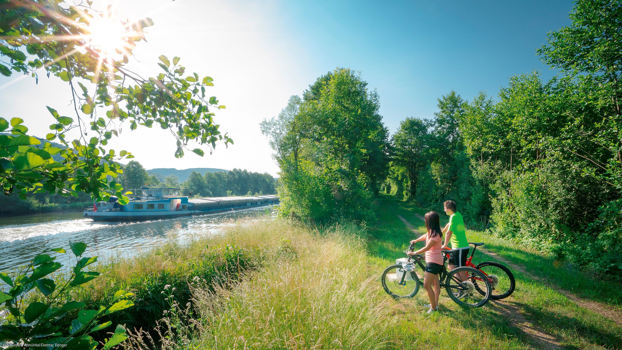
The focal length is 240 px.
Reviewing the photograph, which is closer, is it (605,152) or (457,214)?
(457,214)

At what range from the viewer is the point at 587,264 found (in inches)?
235

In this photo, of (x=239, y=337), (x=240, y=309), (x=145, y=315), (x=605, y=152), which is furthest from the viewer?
(x=605, y=152)

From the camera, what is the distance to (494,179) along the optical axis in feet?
40.1

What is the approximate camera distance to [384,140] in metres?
28.0

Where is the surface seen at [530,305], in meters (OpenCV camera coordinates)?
(4.14, 2.47, 4.44)

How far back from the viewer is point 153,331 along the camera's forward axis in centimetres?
512

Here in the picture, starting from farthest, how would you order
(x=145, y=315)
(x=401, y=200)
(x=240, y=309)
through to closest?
1. (x=401, y=200)
2. (x=145, y=315)
3. (x=240, y=309)

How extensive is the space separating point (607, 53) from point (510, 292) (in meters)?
7.40

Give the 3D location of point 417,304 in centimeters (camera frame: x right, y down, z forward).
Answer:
(206, 250, 455)

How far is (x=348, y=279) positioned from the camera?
4.47 m

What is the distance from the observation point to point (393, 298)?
15.7 feet

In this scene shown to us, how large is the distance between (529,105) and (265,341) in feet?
42.2

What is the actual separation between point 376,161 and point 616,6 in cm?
1723

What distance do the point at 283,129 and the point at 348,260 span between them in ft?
53.0

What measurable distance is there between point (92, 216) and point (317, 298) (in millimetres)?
35451

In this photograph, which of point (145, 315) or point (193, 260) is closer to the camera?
point (145, 315)

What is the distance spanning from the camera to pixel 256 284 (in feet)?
13.6

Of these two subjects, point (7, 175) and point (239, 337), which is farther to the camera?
point (239, 337)

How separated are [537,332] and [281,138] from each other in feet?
62.3

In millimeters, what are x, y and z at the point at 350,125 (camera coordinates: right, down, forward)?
(2355, -2993, 14117)

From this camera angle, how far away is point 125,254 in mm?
11258

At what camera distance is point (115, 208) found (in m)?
27.9
